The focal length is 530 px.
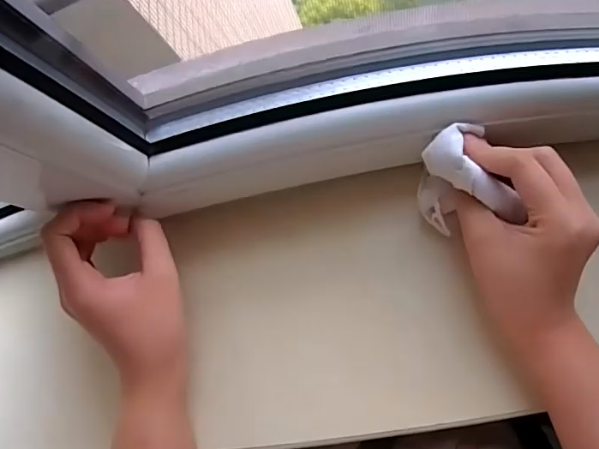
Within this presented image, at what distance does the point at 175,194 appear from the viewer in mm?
331

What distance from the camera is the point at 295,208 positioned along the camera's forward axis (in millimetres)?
387

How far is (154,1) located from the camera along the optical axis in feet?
8.26

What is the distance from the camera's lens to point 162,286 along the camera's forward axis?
318 mm

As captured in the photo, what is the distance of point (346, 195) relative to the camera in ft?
1.26

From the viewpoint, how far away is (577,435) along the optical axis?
0.27 metres

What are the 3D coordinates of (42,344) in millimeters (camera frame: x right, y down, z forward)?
(-219, 92, 399)

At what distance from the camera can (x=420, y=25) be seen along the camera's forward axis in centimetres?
30.4

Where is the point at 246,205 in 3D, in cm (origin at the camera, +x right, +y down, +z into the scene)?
(-4.0, -1.5, 39.5)

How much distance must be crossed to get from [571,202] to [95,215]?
27.8 centimetres

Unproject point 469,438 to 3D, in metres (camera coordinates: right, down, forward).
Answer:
(0.143, 0.175, 0.397)

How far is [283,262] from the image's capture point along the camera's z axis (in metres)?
0.38

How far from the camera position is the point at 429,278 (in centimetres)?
35.6
